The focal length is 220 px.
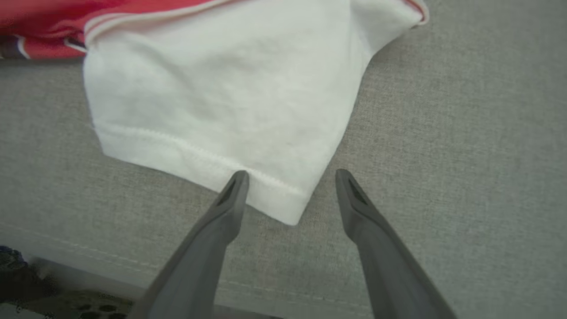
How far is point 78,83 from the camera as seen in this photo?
4.75 inches

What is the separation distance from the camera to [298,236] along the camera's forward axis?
114 millimetres

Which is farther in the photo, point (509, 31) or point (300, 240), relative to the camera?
point (509, 31)

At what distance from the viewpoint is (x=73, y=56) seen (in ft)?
0.37

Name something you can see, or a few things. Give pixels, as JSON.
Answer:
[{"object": "white sleeve", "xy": [221, 89]}]

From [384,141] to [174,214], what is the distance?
11.9 centimetres

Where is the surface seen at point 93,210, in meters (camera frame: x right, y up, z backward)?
(-0.101, -0.027, -0.113)

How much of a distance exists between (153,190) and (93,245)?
0.133ft

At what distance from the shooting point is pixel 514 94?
126 millimetres

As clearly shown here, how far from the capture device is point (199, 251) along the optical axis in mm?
67

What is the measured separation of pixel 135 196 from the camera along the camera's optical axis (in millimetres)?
116

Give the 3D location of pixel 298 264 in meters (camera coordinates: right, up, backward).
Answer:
(0.008, -0.055, -0.113)

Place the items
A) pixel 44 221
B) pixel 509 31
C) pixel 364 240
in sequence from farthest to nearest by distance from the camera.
pixel 509 31 → pixel 44 221 → pixel 364 240

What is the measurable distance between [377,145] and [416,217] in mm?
43

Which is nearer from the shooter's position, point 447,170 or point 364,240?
point 364,240

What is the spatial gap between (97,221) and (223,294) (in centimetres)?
7.7

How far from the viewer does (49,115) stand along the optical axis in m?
0.12

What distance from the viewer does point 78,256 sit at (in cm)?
10.9
